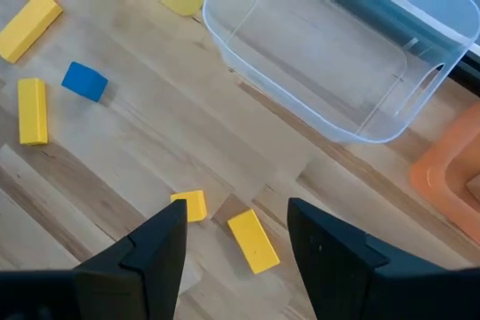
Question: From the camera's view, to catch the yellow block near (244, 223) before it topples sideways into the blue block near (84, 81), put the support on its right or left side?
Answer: Left

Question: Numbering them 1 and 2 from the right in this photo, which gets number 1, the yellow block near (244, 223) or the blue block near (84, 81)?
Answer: The yellow block

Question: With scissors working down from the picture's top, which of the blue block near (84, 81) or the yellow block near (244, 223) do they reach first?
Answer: The blue block

